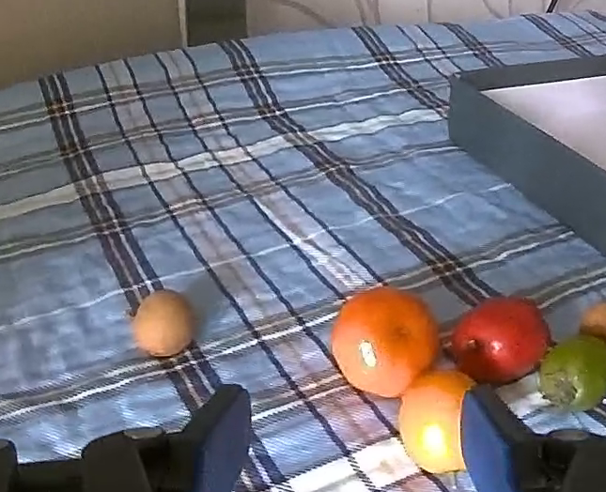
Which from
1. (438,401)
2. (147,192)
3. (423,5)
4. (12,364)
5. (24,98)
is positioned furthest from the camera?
(423,5)

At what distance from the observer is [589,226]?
32.0cm

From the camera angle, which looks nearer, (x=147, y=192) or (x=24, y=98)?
(x=147, y=192)

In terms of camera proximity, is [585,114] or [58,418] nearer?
[58,418]

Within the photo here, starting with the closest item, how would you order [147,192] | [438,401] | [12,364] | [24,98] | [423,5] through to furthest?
1. [438,401]
2. [12,364]
3. [147,192]
4. [24,98]
5. [423,5]

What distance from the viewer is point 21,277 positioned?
30.5 centimetres

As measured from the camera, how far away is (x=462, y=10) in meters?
0.729

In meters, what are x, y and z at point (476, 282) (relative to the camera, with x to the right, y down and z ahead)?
(0.077, 0.016, 0.305)

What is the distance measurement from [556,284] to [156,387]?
0.588 feet

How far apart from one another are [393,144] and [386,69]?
0.104 meters

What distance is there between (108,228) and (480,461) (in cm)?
25.4

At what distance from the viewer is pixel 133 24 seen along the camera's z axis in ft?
1.751

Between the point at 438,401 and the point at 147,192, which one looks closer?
the point at 438,401

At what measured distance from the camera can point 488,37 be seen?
548mm

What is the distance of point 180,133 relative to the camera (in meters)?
0.413

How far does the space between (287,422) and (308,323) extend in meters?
0.052

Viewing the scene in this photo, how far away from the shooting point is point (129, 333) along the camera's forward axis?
0.911 feet

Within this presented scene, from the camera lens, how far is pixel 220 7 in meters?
0.550

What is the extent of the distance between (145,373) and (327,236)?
0.113 meters

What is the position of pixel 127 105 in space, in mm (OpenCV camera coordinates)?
(-110, -86, 421)

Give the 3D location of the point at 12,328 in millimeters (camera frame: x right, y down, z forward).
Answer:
(-124, 35, 279)

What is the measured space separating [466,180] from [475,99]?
0.154 feet

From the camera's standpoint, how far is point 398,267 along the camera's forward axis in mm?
312
